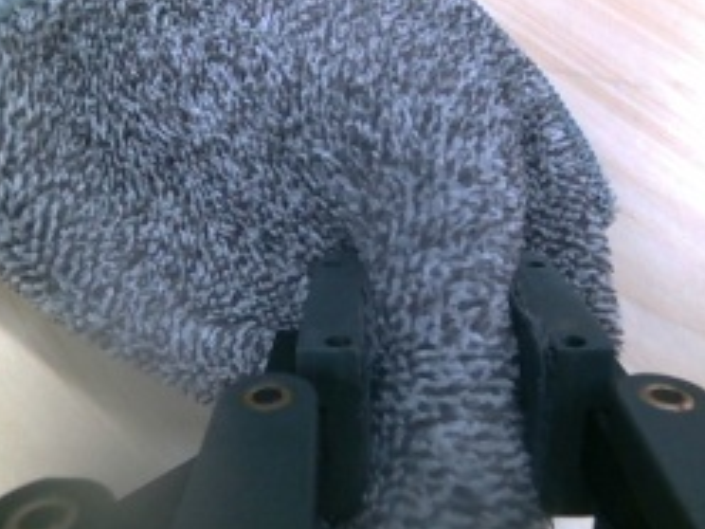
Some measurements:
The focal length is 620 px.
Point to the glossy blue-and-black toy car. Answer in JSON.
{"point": null}
